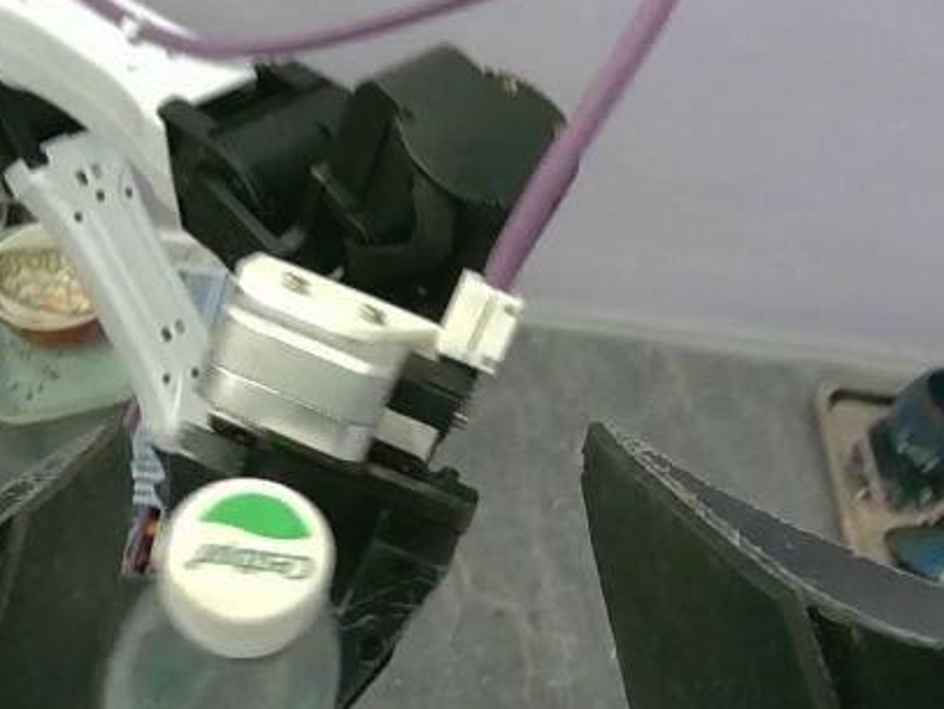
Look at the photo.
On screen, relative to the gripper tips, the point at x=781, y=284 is higher.
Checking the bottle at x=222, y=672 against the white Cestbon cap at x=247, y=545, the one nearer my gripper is the white Cestbon cap.
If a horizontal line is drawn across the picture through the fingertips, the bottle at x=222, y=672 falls below it.
